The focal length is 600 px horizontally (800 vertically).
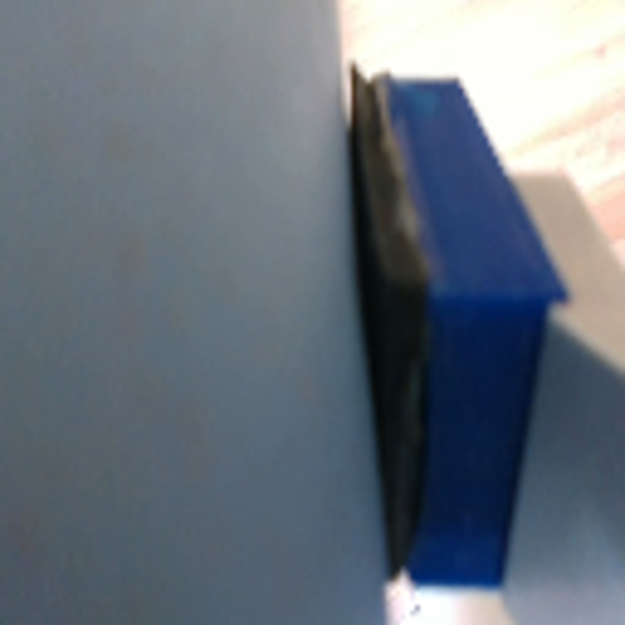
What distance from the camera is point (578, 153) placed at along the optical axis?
393 mm

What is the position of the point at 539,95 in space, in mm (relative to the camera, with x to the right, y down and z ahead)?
(140, -100, 376)

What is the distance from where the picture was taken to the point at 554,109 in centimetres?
38.0

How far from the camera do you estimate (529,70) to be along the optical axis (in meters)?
0.369

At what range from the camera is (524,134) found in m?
0.386

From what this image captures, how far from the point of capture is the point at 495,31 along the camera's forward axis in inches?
14.13

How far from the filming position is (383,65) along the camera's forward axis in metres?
0.365

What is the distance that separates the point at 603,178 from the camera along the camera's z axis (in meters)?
0.401

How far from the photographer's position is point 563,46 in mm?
364

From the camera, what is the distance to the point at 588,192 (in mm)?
405

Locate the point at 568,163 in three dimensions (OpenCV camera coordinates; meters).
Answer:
(0.166, -0.072, 0.396)

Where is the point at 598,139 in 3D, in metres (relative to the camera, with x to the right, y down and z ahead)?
(0.182, -0.082, 0.389)
